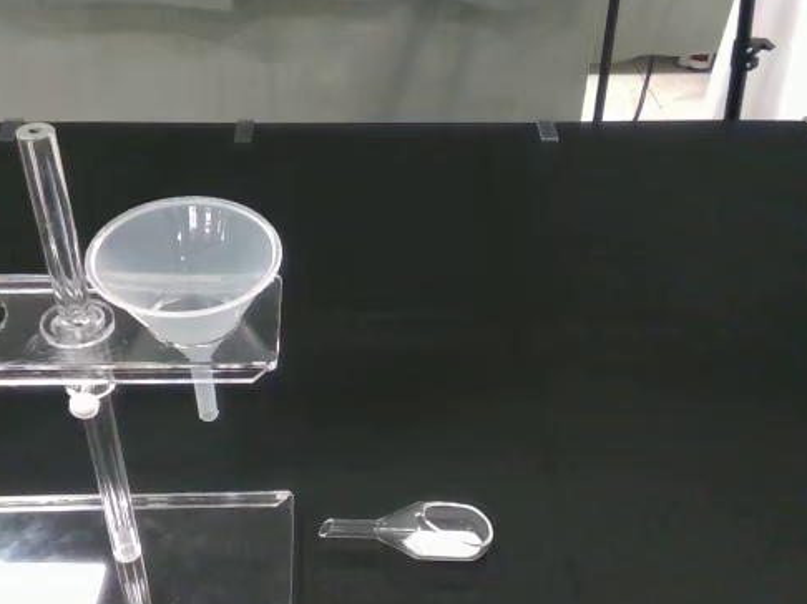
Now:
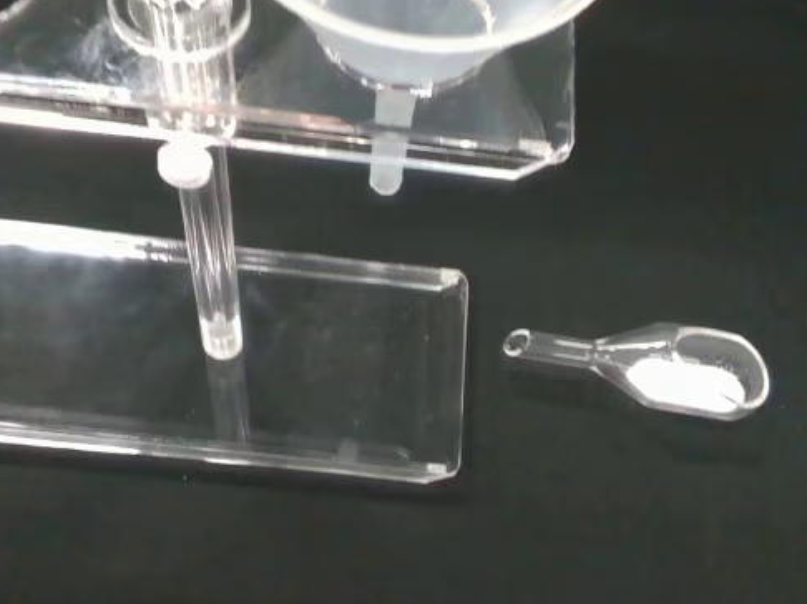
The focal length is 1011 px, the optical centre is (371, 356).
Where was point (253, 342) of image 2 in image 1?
[149, 551]
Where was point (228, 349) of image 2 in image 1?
[130, 553]
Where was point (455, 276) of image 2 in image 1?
[286, 494]
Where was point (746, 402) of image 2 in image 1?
[480, 546]
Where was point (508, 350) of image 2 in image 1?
[321, 534]
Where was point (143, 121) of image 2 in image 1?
[58, 376]
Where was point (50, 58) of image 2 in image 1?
[10, 353]
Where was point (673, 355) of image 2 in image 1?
[426, 522]
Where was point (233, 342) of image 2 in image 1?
[133, 548]
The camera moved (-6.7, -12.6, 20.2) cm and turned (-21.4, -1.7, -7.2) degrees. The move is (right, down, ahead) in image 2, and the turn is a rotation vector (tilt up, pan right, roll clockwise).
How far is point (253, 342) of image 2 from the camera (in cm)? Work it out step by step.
In image 1: (149, 551)
Lens distortion: small
Without the rotation = (149, 551) rotated by (21.4, 1.7, 7.2) degrees = (181, 142)
Shift in y = 142 − 342 = -200 px
Pixels from centre = 142 − 356 = -214 px
Depth = (focal length × move down − pixels from centre × move ahead) / shift = (1011 × (-12.6) − (-214) × 20.2) / (-200) = (-12738.6 − (-4322.8)) / (-200) = -8415.8 / (-200) = 42.1 cm
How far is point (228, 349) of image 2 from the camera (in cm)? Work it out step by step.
In image 1: (130, 553)
Lens distortion: small
Without the rotation = (130, 553) rotated by (21.4, 1.7, 7.2) degrees = (162, 142)
Shift in y = 142 − 349 = -207 px
Pixels from centre = 142 − 356 = -214 px
Depth = (focal length × move down − pixels from centre × move ahead) / shift = (1011 × (-12.6) − (-214) × 20.2) / (-207) = (-12738.6 − (-4322.8)) / (-207) = -8415.8 / (-207) = 40.7 cm
